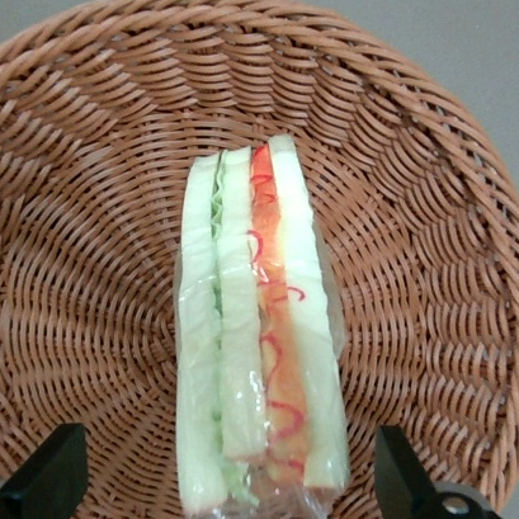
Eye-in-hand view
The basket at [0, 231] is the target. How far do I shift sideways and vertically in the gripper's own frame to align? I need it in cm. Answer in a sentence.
To line the gripper up with the basket at [0, 231] in its own frame, it should move 12.0 cm left and 6.0 cm up.

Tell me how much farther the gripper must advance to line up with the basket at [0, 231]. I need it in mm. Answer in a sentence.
The remaining forward travel before the fingers are even with the basket at [0, 231] is 88 mm.

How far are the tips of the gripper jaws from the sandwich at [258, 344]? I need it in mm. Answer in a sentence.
Distance from the claw tips to the sandwich at [258, 344] is estimated at 37 mm.

